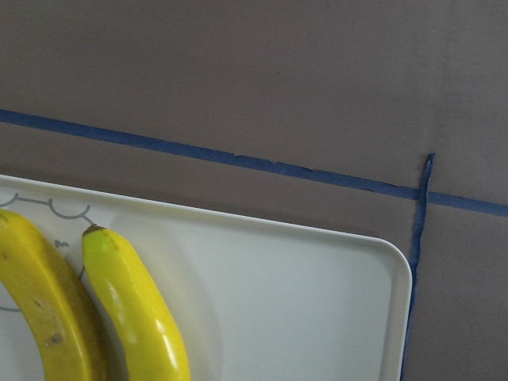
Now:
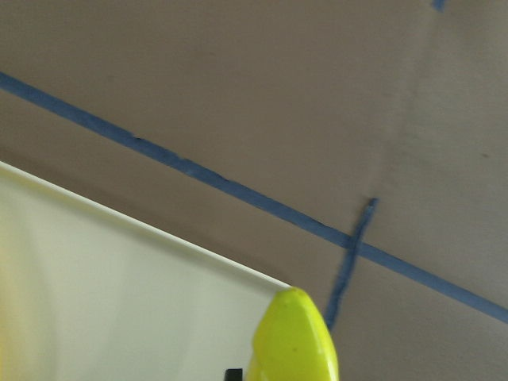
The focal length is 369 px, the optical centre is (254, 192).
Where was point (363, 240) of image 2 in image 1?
[429, 190]
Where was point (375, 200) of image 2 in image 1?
[432, 154]
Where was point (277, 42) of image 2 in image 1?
[323, 47]
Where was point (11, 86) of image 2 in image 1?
[136, 141]
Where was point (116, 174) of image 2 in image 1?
[229, 187]
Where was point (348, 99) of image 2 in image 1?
[391, 78]
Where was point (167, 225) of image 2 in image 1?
[277, 215]
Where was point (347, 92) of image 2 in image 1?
[389, 72]
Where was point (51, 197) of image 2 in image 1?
[190, 216]
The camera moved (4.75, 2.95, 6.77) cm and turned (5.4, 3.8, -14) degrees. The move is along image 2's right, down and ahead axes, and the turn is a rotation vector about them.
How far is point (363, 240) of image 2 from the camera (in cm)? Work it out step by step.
Same point in image 1: (429, 190)
Lens distortion: small
With the camera's turn undone = (429, 190) rotated by (-5.4, -3.8, 14) degrees = (393, 263)
Shift in x = 393 − 363 = 30 px
Pixels from centre = 393 − 254 = 139 px
Depth = (focal length × move right − pixels from centre × move ahead) ÷ shift = (369 × 4.75 − 139 × 6.77) ÷ 30 = (1752.75 − 941.03) ÷ 30 = 811.72 ÷ 30 = 27.1 cm
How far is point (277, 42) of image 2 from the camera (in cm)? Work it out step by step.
Same point in image 1: (323, 47)
Lens distortion: small
With the camera's turn undone = (323, 47) rotated by (-5.4, -3.8, 14) degrees = (324, 104)
Shift in y = 104 − 42 = 62 px
Pixels from centre = 104 − 192 = -88 px
Depth = (focal length × move down − pixels from centre × move ahead) ÷ shift = (369 × 2.95 − (-88) × 6.77) ÷ 62 = (1088.55 − (-595.76)) ÷ 62 = 1684.31 ÷ 62 = 27.2 cm
